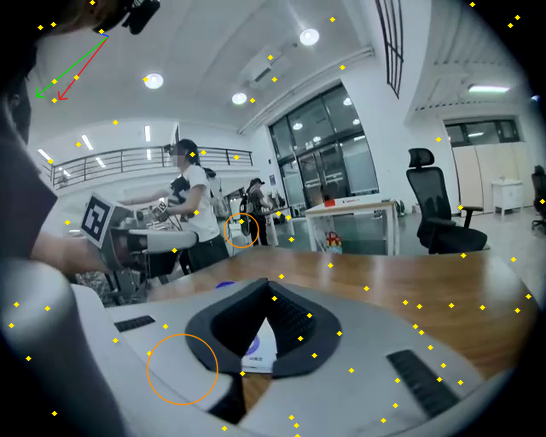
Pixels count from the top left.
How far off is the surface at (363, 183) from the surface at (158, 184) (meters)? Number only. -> 6.31
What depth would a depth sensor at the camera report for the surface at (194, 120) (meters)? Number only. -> 3.81
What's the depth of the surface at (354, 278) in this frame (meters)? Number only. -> 0.28
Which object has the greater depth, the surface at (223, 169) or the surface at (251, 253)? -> surface at (223, 169)
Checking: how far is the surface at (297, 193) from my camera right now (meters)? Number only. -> 5.08
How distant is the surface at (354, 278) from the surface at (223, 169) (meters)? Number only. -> 5.17
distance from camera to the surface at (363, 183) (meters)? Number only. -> 3.37
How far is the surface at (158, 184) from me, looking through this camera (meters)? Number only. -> 3.15
